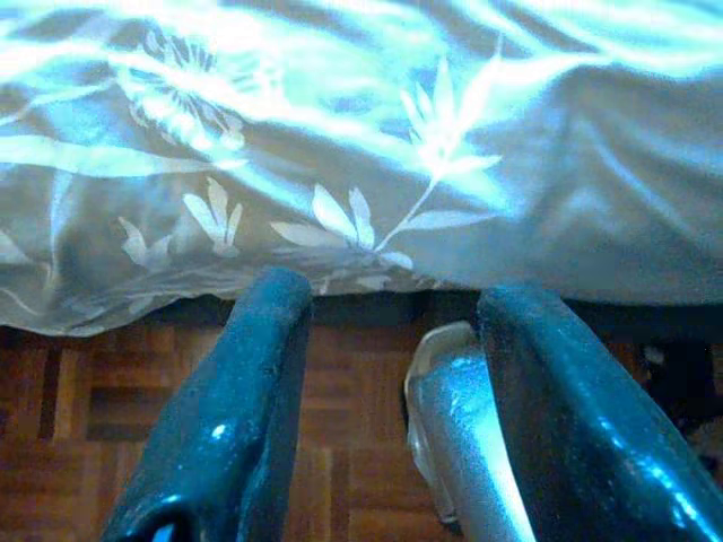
Question: If you measured from the camera, would the spot at 22,248 or the spot at 234,355 be closer?
A) the spot at 22,248 B) the spot at 234,355
Answer: B) the spot at 234,355

Question: What's the camera's distance to the spot at 38,208?
A) 23.8 centimeters B) 49.1 centimeters C) 11.6 centimeters
Answer: A) 23.8 centimeters

Question: Give me the range from the camera to the spot at 92,97.
A) 44.7 centimeters B) 22.4 centimeters
Answer: B) 22.4 centimeters

Question: What is the distance between the camera and the spot at 495,373?
A) 15.5 centimeters B) 9.5 centimeters
Answer: B) 9.5 centimeters

Question: How far does the camera sit from the spot at 464,212?
A) 43.1 centimeters B) 85.1 centimeters C) 11.1 centimeters D) 21.8 centimeters
Answer: D) 21.8 centimeters

Question: What distance separates the spot at 159,66 from the camera?
A) 10.4 centimeters B) 47.2 centimeters C) 22.2 centimeters
Answer: C) 22.2 centimeters

Question: How far does the spot at 495,373 sit from the spot at 92,97?
A) 43.2 centimeters B) 23.1 centimeters
Answer: B) 23.1 centimeters

Question: How far is the spot at 234,355 to the spot at 22,248?
A) 46.3 centimeters B) 25.2 centimeters C) 13.7 centimeters D) 7.4 centimeters
Answer: B) 25.2 centimeters

